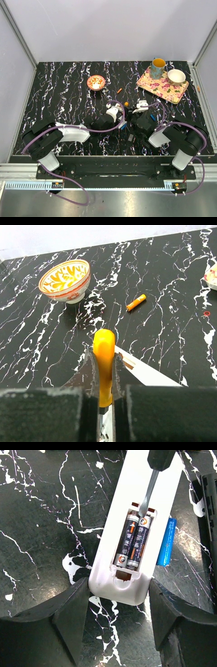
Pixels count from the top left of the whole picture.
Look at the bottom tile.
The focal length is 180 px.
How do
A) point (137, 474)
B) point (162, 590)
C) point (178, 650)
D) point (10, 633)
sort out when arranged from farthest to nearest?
point (137, 474) → point (162, 590) → point (178, 650) → point (10, 633)

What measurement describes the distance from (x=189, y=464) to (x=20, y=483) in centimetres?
15.1

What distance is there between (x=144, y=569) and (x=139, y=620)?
0.051 metres

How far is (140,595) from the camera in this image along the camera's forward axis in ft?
0.458

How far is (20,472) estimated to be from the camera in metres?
0.151

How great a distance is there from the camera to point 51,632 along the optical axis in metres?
0.070

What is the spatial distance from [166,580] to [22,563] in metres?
0.126

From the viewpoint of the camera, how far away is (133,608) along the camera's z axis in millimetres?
157

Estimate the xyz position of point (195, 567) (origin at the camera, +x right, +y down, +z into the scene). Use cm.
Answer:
(8.2, 0.9, 16.1)

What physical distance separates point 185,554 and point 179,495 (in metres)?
0.055

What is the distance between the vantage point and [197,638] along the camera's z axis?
0.054 m

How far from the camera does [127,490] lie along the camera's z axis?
13.7 centimetres

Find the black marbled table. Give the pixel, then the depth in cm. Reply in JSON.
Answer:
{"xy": [29, 518], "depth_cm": 15.1}

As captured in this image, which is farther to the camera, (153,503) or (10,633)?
(153,503)

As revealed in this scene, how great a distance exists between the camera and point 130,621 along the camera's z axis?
0.515 feet

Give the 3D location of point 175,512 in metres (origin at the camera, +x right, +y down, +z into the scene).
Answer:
(0.062, -0.043, 0.160)

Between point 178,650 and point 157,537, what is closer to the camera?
point 178,650

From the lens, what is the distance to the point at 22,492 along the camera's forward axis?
0.494ft
